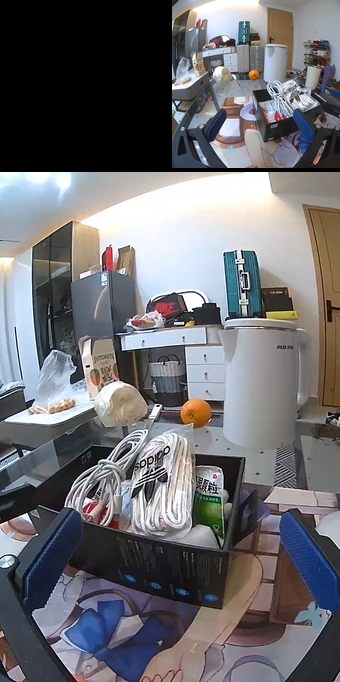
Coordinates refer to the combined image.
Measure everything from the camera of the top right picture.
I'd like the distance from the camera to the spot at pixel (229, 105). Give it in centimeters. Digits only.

26.8

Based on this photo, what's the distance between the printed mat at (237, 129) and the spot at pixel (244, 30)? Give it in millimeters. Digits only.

1989

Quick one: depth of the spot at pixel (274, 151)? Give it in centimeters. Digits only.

11.9

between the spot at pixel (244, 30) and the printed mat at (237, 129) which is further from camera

spot at pixel (244, 30)

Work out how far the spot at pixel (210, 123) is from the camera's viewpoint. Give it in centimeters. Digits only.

6.7

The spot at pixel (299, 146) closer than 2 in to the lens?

No.

